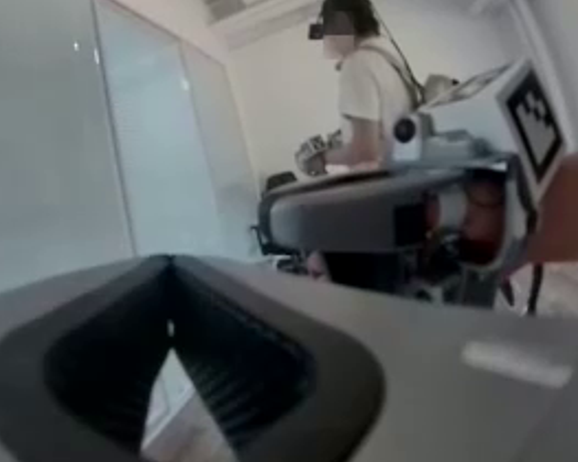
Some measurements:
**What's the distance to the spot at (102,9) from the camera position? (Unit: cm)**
123 cm

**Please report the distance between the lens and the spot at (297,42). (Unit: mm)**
2922 mm

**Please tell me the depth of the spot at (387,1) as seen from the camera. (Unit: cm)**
270 cm

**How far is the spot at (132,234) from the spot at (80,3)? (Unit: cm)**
114 cm

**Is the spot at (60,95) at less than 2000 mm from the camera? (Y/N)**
Y

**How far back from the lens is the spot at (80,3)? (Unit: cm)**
106 cm

